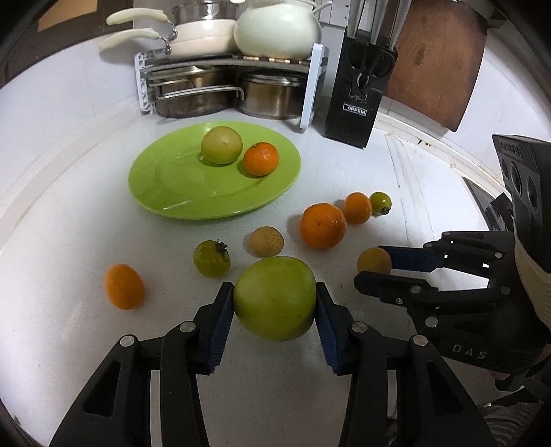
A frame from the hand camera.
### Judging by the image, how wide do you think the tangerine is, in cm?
around 4 cm

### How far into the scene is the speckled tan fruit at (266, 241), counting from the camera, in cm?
around 17 cm

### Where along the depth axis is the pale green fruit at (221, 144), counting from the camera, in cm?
around 23 cm

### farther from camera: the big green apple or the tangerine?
the tangerine

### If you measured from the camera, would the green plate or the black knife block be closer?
the green plate

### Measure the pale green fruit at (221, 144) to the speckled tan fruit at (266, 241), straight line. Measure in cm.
around 14 cm

